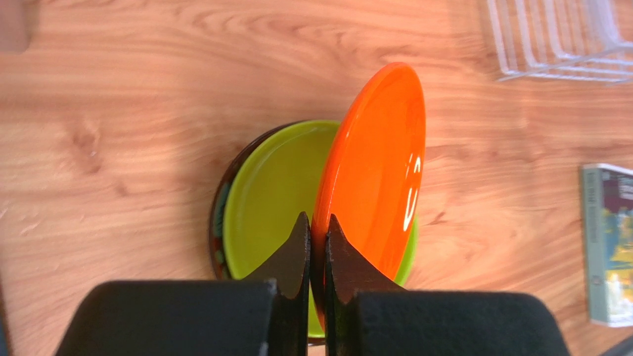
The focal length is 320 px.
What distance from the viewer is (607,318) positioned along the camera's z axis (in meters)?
0.38

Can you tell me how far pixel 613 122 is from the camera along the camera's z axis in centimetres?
46.7

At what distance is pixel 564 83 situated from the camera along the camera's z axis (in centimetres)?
42.1

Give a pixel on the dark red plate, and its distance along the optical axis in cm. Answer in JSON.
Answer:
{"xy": [219, 222], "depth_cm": 20.1}

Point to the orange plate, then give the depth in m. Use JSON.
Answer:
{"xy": [379, 163], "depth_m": 0.198}

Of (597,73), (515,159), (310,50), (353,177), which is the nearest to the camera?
(353,177)

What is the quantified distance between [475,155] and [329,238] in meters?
0.28

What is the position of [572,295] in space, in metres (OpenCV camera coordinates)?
(0.303, 0.139, 0.383)

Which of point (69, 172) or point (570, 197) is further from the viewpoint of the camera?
point (570, 197)

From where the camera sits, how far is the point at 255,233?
208 millimetres

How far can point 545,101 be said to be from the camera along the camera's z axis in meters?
0.40

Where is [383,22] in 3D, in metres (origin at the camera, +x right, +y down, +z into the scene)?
(0.058, -0.149, 0.300)

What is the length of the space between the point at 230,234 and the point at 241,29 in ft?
0.50

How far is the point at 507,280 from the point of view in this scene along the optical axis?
33.7 cm

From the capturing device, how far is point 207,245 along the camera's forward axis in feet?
0.71

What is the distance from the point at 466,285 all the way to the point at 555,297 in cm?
14.7

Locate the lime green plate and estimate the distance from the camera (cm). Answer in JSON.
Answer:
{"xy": [271, 193], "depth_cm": 21.7}

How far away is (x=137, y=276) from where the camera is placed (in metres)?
0.20

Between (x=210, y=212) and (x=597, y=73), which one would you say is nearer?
(x=210, y=212)

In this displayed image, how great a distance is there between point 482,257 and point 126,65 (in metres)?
0.35
